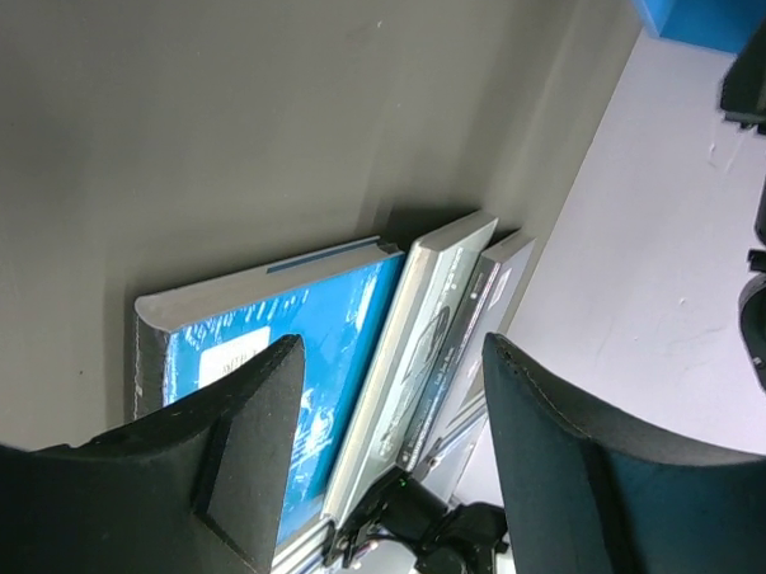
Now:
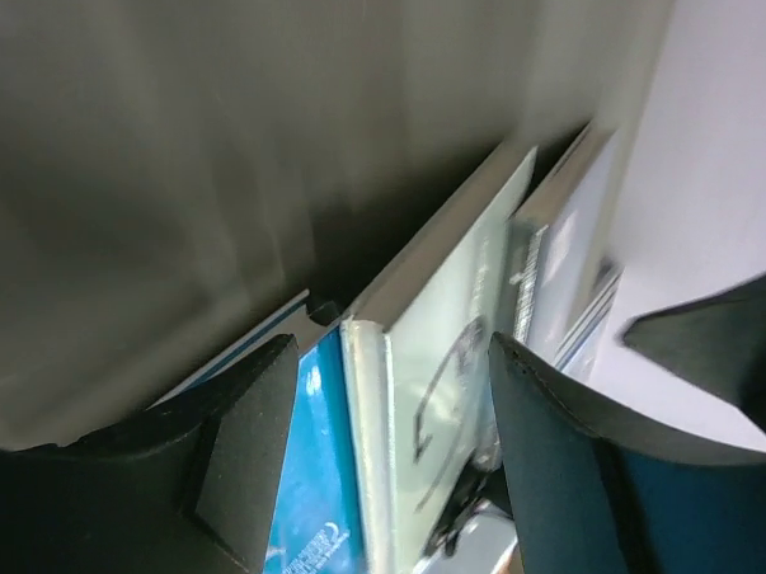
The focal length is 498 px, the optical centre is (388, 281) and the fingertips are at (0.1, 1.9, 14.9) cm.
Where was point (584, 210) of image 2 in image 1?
[514, 275]
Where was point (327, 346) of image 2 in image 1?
[389, 264]
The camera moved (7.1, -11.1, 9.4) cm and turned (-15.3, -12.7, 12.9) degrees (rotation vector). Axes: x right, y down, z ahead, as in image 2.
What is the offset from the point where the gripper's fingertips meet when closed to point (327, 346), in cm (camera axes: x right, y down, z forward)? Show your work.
Same point in image 1: (389, 264)
Lens distortion: small
Corrected for the turn = (389, 264) rotated by (15.3, 12.7, -12.9) degrees = (484, 112)
Shift in y = 112 - 346 = -234 px
Pixels from centre = 112 - 281 = -169 px
Depth = (focal length × move down - pixels from centre × move ahead) / shift = (498 × (-11.1) - (-169) × 9.4) / (-234) = (-5527.8 - (-1588.6)) / (-234) = -3939.2 / (-234) = 16.8 cm
Right of the camera = (x - centre x) × depth / focal length = (327 - 388) × 16.8 / 498 = -2.1 cm
Down from the camera = (y - centre y) × depth / focal length = (346 - 281) × 16.8 / 498 = 2.2 cm
From the fingertips = (right, down, depth) - fingertips = (-2.1, 2.2, 16.8) - (0.1, 1.9, 14.9) = (-2.2, 0.3, 1.9) cm
Would closing now pinch that exact spot? maybe
